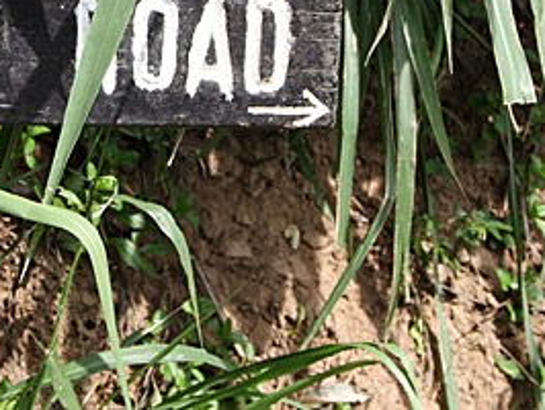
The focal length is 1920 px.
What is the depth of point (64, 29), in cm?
180.1
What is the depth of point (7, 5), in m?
1.796
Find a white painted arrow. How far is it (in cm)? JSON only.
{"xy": [298, 111], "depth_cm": 181.0}
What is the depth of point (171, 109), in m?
1.807
